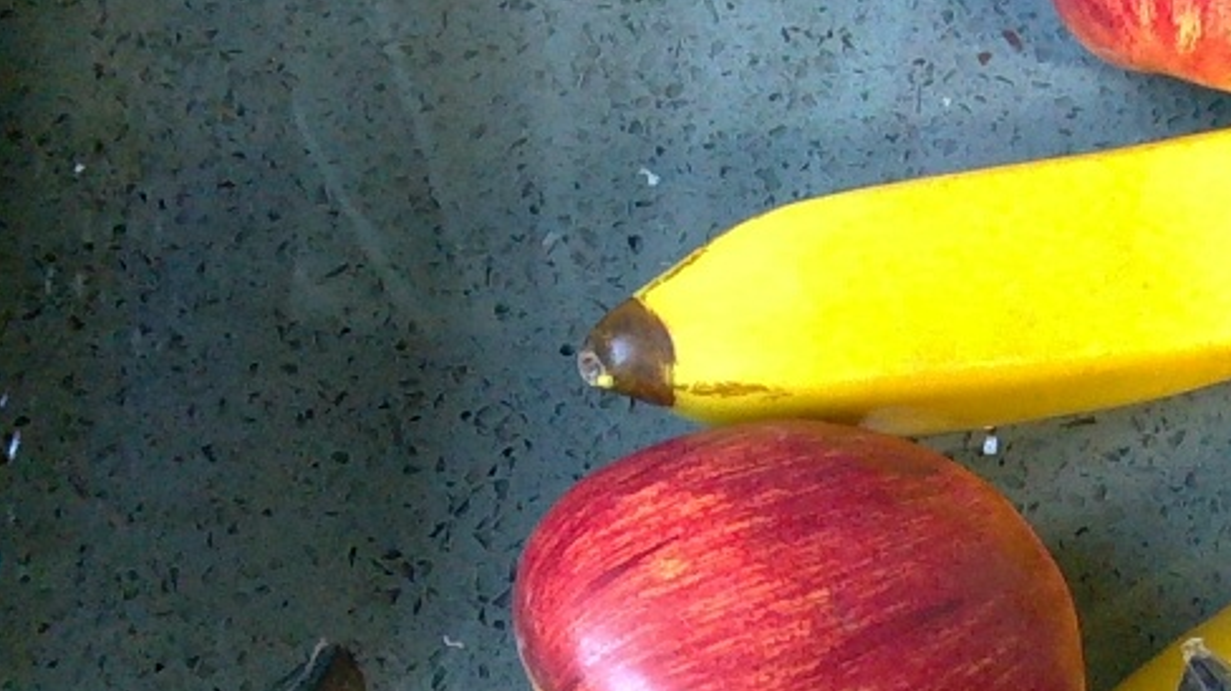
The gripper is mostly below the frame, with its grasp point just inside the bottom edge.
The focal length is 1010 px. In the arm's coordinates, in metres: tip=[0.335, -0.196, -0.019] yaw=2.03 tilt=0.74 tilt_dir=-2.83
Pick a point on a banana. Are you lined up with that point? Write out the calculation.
Banana: pixel (1088, 281)
Spot straight below the gripper: (757, 681)
Gap right in the image ≈ 0.053 m
Gap up in the image ≈ 0.057 m
Image right, in the arm's axes = (cos(yaw), sin(yaw)) = (cos(2.03), sin(2.03)) = (-0.443, 0.896)
Image up, in the arm's axes = (-sin(yaw), cos(yaw)) = (-0.896, -0.443)
Move = gap right * image right + gap up * image up = 0.053 * (-0.443, 0.896) + 0.057 * (-0.896, -0.443) = (-0.075, 0.022) m
New position = tip + move = (0.335, -0.196) + (-0.075, 0.022) = (0.260, -0.174) m
Distance to move = sqrt((-0.075)^2 + 0.022^2) = 0.078 m
Lined up (within 0.02 m)? 0.078 >= 0.02, so no
